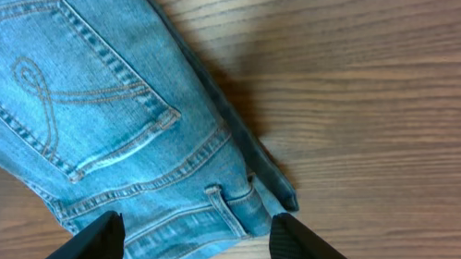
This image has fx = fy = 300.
Quick check: fingertips to the stitched back pocket at x=70, y=97, along the approach axis, how far, in cm? Write numbers in words.

fifteen centimetres

What side-to-side motion aligns the claw with the stitched back pocket at x=70, y=97, in cm? Write numbers in words.

left ten centimetres

